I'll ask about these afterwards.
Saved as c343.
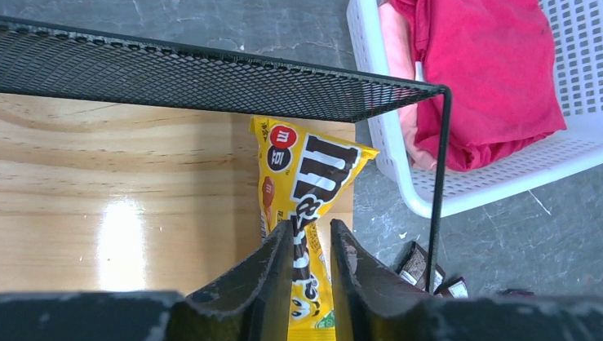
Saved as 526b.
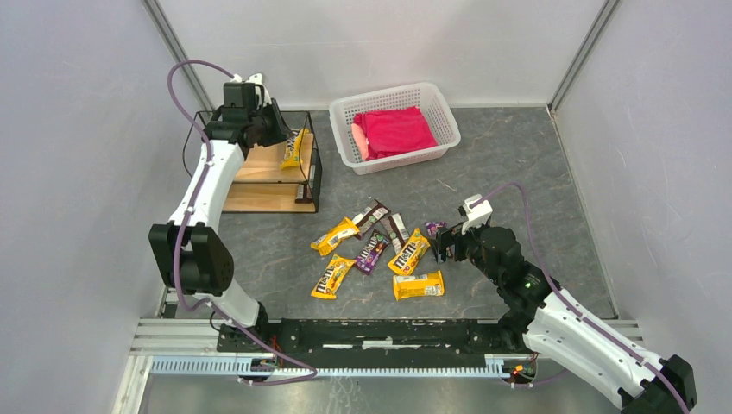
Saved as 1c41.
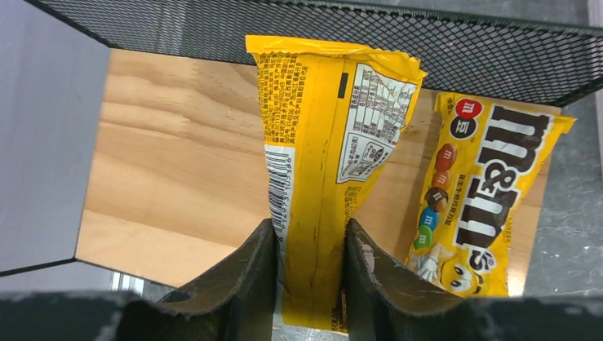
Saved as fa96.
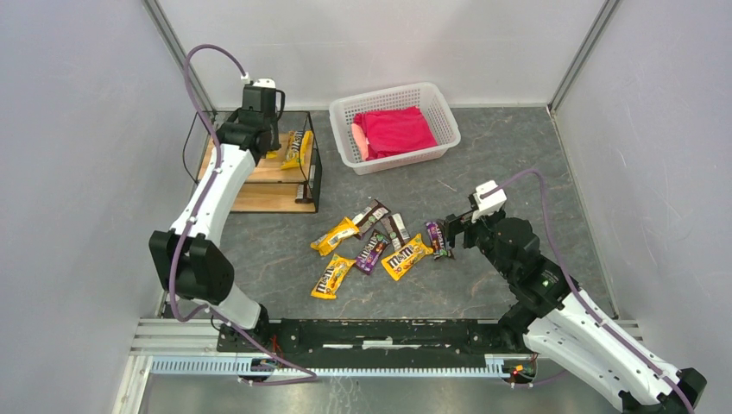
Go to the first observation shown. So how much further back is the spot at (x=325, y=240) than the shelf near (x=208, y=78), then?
Depth difference is 68mm.
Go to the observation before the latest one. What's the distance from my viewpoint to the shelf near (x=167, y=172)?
That's 238mm.
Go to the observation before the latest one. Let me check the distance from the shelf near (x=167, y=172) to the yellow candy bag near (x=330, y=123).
My estimate is 160mm.
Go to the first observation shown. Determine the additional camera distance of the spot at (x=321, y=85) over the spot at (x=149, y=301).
Looks like 103mm.
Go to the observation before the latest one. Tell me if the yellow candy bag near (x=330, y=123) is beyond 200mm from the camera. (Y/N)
N
